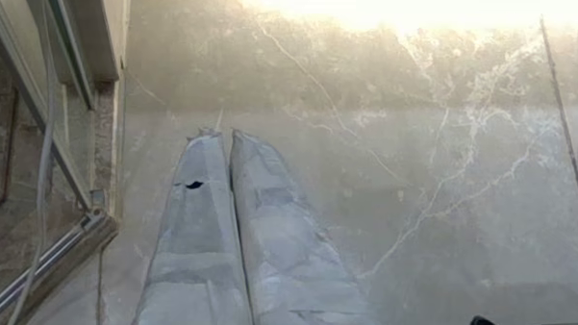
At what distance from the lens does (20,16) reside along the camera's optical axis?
39.1 centimetres

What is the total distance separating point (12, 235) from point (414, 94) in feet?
1.79

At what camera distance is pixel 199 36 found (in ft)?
2.79

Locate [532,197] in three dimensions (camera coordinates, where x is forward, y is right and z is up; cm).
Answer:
(82.3, 29.0, -4.5)

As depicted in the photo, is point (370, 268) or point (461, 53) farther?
point (461, 53)

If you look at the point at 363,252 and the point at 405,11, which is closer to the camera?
the point at 363,252

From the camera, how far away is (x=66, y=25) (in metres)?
0.57

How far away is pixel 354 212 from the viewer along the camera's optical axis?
0.78 meters

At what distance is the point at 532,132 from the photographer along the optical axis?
2.822 ft

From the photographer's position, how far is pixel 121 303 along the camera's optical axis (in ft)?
2.28

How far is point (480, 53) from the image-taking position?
2.941 ft

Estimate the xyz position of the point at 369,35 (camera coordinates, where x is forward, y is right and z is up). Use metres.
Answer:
(0.885, 0.103, 0.173)

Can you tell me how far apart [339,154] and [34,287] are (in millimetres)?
411

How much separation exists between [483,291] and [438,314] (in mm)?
62

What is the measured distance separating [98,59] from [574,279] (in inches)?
24.23

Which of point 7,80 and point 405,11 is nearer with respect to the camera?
point 7,80

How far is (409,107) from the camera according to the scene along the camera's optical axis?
850 millimetres

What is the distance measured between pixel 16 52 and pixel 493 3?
73.7 cm

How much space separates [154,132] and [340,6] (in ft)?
1.06

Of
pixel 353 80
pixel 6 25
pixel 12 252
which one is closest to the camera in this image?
pixel 6 25

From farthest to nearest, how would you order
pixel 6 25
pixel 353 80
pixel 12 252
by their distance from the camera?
pixel 353 80 > pixel 12 252 > pixel 6 25

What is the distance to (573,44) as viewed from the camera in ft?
3.02

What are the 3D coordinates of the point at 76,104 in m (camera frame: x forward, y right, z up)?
(0.670, -0.243, 0.066)
